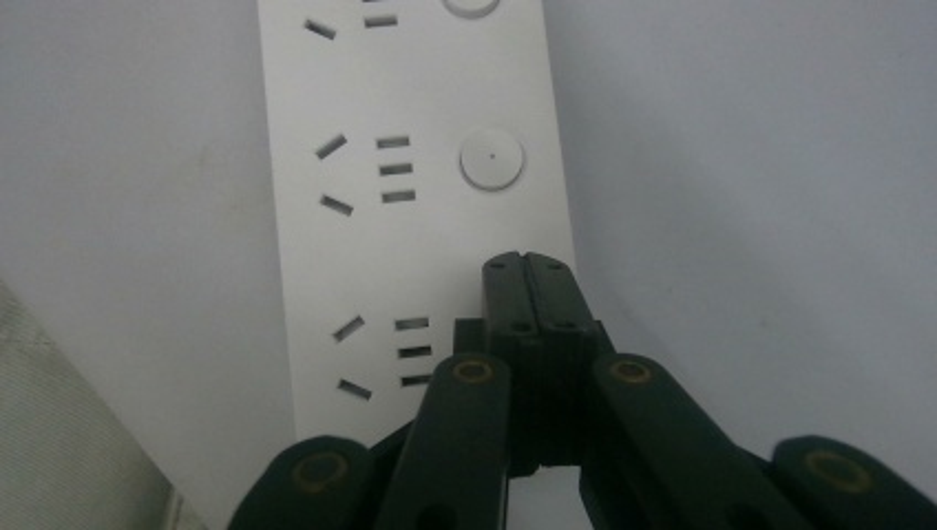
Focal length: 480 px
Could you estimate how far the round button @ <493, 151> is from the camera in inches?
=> 4.3
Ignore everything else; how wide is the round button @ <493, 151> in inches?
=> 0.5
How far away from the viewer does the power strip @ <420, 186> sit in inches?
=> 4.3
